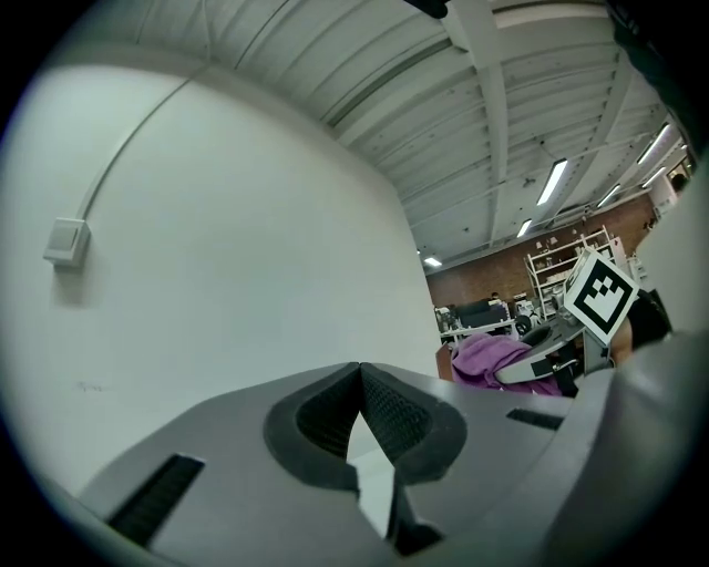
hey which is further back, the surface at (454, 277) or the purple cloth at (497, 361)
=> the surface at (454, 277)
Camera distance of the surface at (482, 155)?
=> 1.40 m
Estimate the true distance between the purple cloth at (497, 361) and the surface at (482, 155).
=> 2.38 m
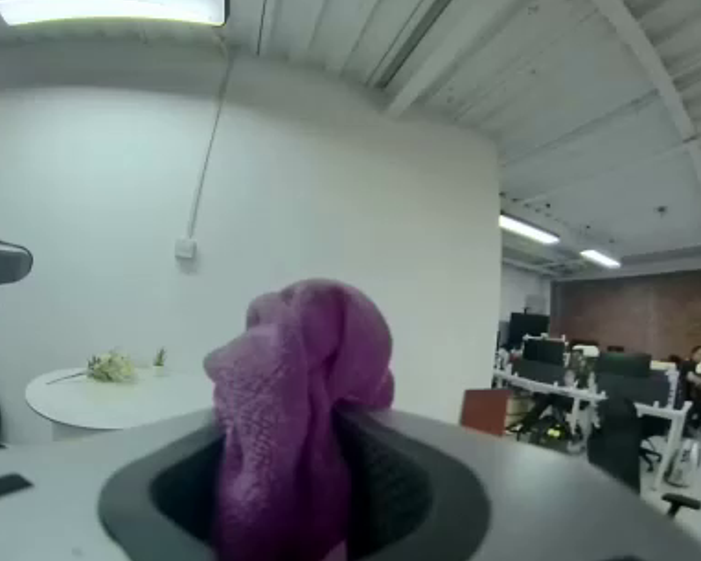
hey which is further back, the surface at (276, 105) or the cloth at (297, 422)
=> the surface at (276, 105)
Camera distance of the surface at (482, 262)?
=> 1.83 m
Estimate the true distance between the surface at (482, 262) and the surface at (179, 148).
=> 1.95 m
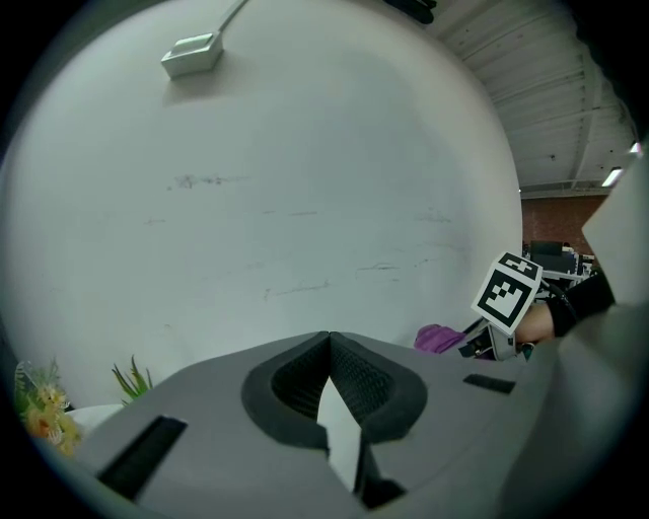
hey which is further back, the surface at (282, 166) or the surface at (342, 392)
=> the surface at (282, 166)
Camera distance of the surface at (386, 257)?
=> 0.24 m
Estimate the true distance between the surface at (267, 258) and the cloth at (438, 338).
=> 0.30 m
